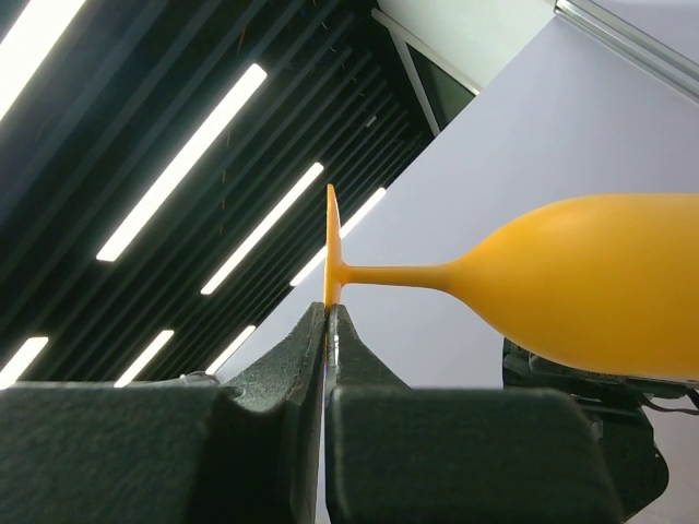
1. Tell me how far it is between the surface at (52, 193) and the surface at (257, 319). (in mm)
It comes to 2301 millimeters.
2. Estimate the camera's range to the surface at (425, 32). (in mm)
1797 millimeters, roughly.
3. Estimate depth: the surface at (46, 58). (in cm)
I'd say 131.1 centimeters.
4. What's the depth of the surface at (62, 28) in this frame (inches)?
It's 48.2 inches away.
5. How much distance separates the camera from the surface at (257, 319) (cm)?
About 377.6 centimeters.
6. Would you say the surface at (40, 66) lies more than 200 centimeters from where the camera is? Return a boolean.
False
